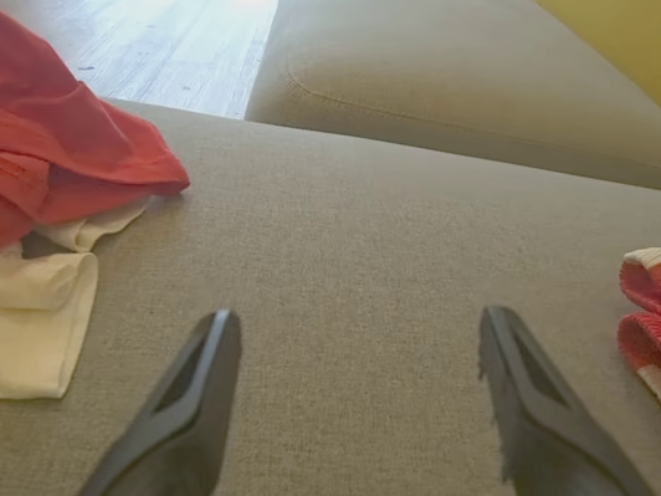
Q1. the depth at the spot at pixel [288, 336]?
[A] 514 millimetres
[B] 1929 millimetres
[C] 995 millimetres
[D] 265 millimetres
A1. [D]

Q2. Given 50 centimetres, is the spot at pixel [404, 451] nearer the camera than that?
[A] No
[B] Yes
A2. [B]

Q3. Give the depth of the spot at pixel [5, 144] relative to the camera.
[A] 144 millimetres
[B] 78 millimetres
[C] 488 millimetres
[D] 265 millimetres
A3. [D]

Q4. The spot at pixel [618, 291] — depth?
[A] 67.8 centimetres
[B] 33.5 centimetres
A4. [B]

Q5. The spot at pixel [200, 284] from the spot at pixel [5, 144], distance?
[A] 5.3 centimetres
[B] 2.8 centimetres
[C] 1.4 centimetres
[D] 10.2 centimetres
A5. [D]

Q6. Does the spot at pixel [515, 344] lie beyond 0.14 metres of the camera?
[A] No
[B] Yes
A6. [A]

